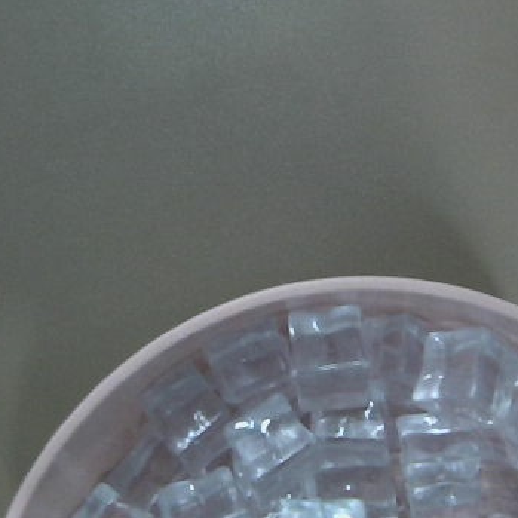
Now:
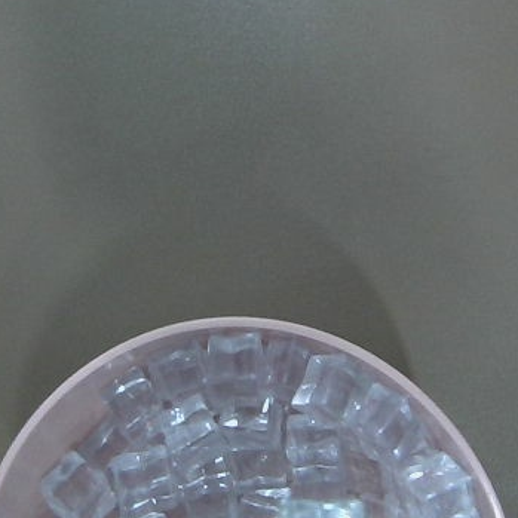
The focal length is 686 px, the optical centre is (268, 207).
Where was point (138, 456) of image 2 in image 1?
[192, 485]
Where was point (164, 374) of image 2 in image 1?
[228, 368]
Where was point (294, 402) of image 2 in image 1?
[416, 398]
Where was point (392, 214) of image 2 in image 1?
[489, 153]
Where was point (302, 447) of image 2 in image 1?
[420, 459]
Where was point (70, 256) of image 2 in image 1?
[75, 226]
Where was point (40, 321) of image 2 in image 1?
[40, 313]
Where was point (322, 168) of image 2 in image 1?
[397, 99]
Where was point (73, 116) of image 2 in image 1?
[71, 47]
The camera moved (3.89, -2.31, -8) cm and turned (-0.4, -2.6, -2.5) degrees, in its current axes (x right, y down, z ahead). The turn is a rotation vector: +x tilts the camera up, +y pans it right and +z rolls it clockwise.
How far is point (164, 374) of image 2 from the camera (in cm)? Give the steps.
Same point in image 1: (228, 368)
Lens distortion: small
Without the rotation = (228, 368) rotated by (0.4, 2.6, 2.5) degrees = (252, 361)
Parallax in x = 252 - 164 = 88 px
Pixels from centre = 252 - 268 = -16 px
Depth = (focal length * move right - pixels from centre * move ahead) / parallax = (686 * 3.89 - (-16) * (-8)) / 88 = (2668.54 - 128) / 88 = 2540.54 / 88 = 28.9 cm
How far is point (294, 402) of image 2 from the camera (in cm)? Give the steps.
Same point in image 1: (416, 398)
Lens distortion: small
Without the rotation = (416, 398) rotated by (0.4, 2.6, 2.5) degrees = (440, 402)
Parallax in x = 440 - 294 = 146 px
Pixels from centre = 440 - 268 = 172 px
Depth = (focal length * move right - pixels from centre * move ahead) / parallax = (686 * 3.89 - 172 * (-8)) / 146 = (2668.54 - (-1376)) / 146 = 4044.54 / 146 = 27.7 cm
